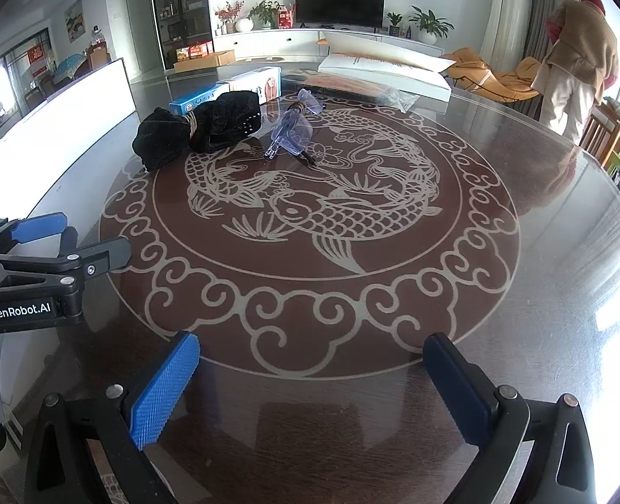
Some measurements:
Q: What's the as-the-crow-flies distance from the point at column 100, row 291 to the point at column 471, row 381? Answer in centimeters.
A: 22.0
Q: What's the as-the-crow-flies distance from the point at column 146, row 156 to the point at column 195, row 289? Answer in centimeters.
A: 13.1
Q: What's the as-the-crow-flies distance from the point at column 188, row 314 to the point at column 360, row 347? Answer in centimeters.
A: 9.8
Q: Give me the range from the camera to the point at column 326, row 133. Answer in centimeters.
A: 26.0
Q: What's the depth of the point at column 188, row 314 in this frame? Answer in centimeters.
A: 13.9
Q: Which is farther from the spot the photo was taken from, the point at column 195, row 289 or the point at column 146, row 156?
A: point at column 146, row 156
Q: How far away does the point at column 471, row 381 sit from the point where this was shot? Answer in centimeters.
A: 7.1
